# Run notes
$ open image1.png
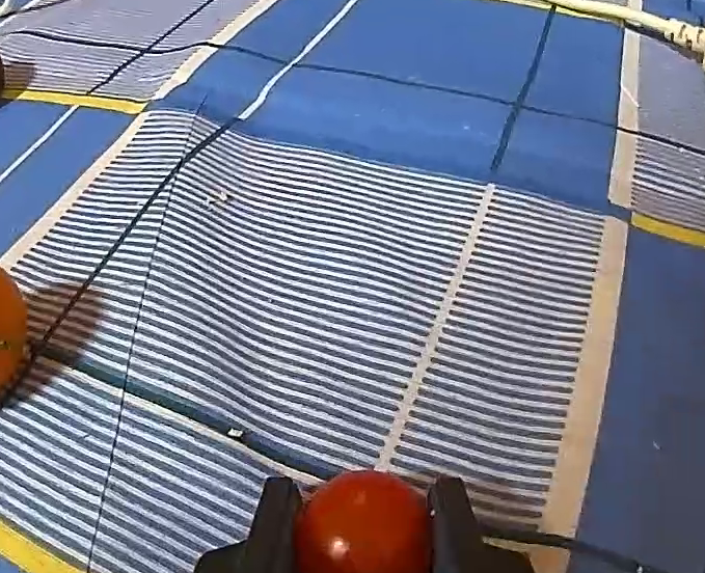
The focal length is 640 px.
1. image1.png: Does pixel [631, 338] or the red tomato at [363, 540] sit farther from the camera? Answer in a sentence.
That's pixel [631, 338].
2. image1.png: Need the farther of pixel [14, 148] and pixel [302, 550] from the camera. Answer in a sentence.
That would be pixel [14, 148].
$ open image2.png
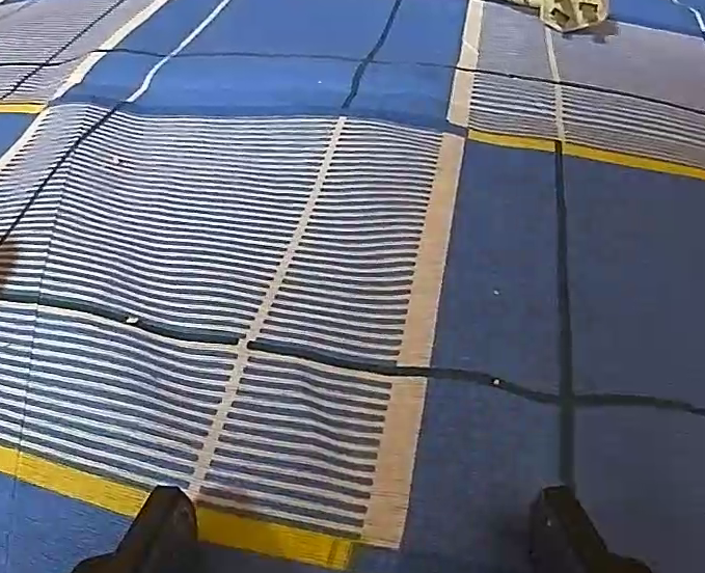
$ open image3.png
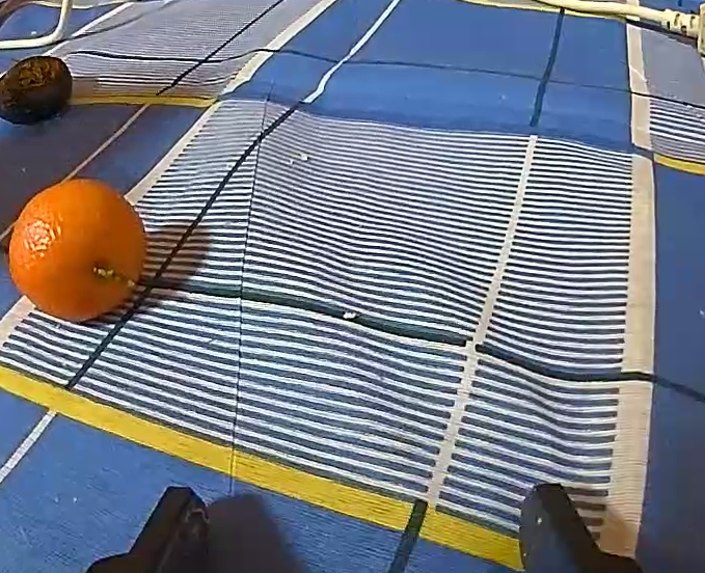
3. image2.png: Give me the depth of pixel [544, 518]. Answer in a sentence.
Pixel [544, 518] sits about 10.1 centimeters away.
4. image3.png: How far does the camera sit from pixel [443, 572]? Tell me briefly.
About 10.8 centimeters from the camera.
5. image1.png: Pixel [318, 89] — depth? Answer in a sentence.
The camera is 23.3 centimeters from pixel [318, 89].
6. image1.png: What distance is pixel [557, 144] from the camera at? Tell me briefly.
20.6 centimeters or so.
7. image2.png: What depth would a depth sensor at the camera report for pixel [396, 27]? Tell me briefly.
Somewhere near 29.1 centimeters.
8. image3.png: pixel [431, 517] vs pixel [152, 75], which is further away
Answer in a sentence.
I think pixel [152, 75].
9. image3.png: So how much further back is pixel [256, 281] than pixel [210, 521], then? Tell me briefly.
Roughly 5.6 centimeters.
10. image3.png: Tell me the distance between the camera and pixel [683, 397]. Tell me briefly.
Approximately 13.2 centimeters.
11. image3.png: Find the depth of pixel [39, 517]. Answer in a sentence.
It's about 12.1 centimeters away.
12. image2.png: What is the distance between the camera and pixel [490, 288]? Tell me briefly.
About 16.2 centimeters.
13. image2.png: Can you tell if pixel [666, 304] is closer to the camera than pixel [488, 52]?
Yes
